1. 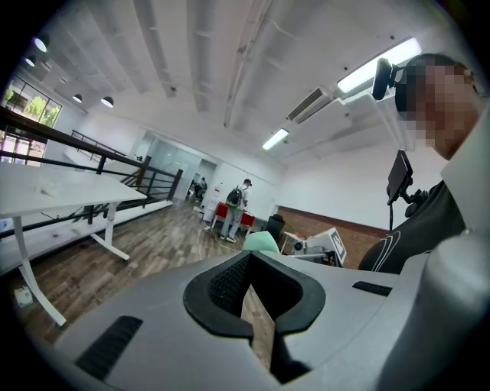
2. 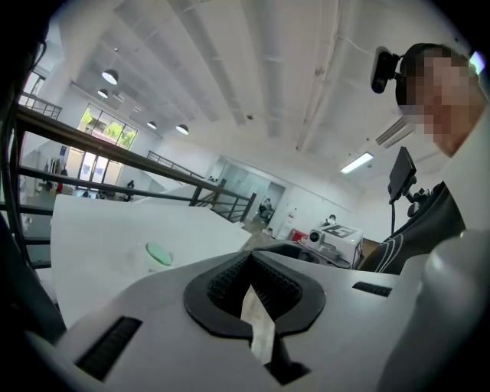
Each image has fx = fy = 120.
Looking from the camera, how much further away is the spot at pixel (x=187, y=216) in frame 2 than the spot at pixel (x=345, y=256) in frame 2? About 0.70 metres.
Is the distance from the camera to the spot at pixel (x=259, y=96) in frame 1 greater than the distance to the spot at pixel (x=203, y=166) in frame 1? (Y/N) N
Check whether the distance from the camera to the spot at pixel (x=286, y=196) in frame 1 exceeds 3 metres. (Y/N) Y
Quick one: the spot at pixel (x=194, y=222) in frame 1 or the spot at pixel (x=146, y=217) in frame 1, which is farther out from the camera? The spot at pixel (x=194, y=222) in frame 1 is farther.
